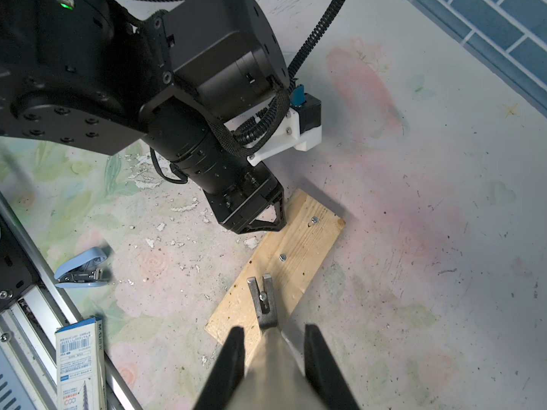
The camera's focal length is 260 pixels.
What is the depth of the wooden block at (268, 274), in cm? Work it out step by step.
True span ≈ 7.7 cm
Endpoints: (249, 261), (301, 296)
Apparent span = √((301 − 249)² + (296 − 261)²) = 63 px
Distance = focal length × true span / apparent span = 260 × 7.7 / 63 = 31.8 cm
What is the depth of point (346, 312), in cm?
34.8
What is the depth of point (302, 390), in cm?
6.4
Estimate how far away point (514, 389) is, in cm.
33.0
